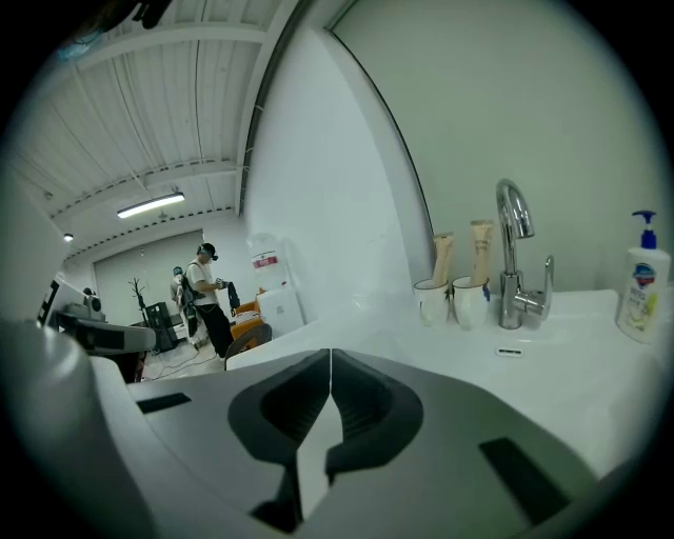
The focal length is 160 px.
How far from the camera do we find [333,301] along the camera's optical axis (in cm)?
86.1

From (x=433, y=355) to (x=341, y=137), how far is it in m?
0.745

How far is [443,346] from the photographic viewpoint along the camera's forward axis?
270 mm

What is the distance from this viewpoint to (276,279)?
123.3cm

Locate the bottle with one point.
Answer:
[642, 276]

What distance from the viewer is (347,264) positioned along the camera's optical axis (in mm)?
687

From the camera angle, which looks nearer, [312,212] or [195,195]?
[312,212]

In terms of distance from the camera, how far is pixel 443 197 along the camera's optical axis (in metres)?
0.433

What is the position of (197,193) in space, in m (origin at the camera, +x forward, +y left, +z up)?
(2.294, 2.611, 1.476)

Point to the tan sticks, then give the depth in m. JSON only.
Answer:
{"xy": [443, 257], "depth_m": 0.318}

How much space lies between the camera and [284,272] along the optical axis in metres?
1.297

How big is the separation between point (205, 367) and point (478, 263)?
116.16 inches

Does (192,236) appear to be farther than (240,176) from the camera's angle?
Yes

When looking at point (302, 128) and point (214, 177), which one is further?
point (214, 177)

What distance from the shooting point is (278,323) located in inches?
45.84

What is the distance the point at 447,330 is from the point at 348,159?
61.9 centimetres

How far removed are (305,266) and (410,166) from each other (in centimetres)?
81.0

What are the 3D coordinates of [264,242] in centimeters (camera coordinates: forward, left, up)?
(122.0, 56.7, 22.7)

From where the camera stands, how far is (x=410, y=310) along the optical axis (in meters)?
0.432
